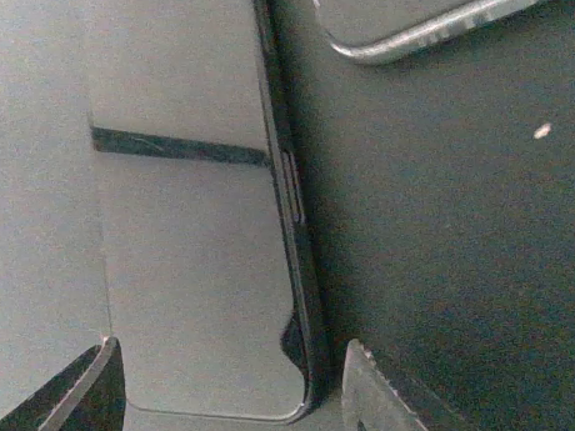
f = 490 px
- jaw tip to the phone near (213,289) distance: 1.5 inches
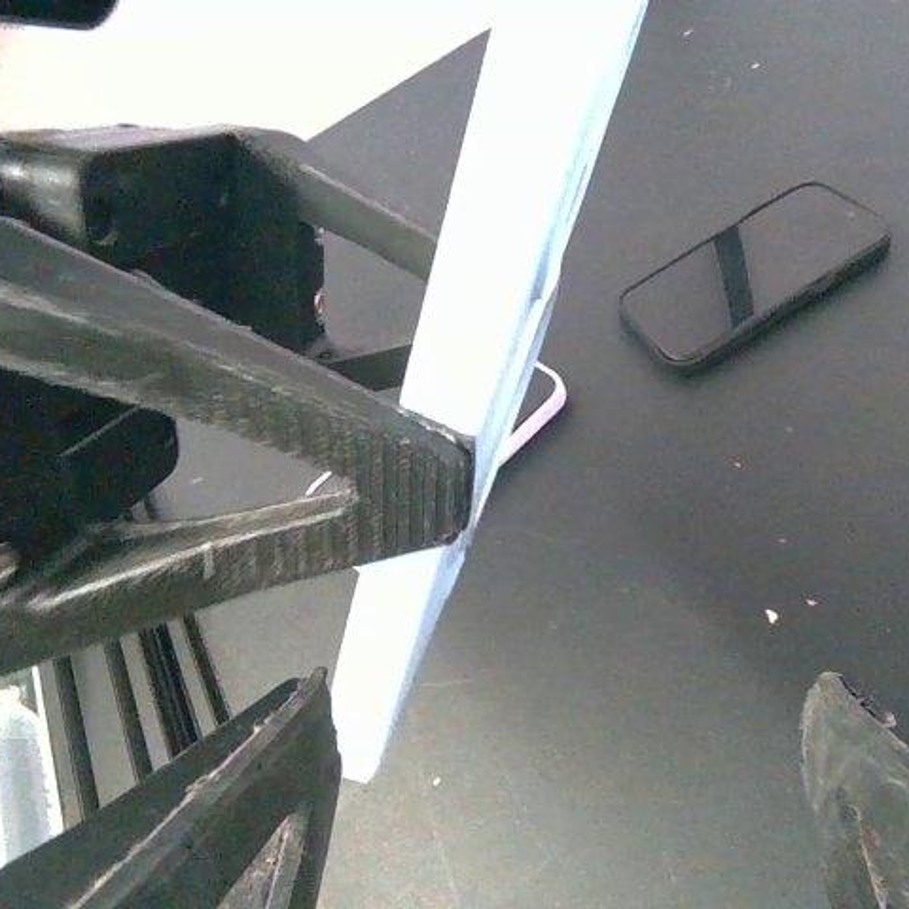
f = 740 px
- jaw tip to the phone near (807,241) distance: 15.3 inches
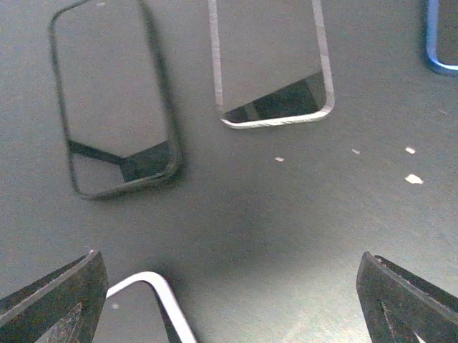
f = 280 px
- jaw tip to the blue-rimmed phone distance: 8.2 inches
